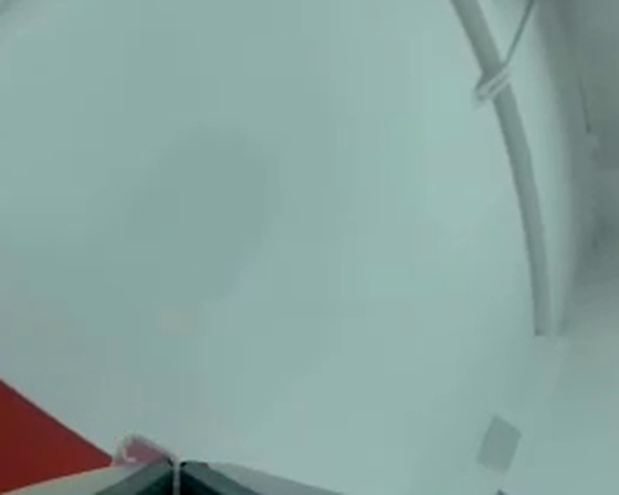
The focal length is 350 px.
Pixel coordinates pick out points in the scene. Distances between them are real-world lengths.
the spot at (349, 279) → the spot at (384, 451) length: 55.5 centimeters
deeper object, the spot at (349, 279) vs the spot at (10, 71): The spot at (349, 279)
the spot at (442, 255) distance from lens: 97.1 centimeters
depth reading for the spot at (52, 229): 35.8 centimeters
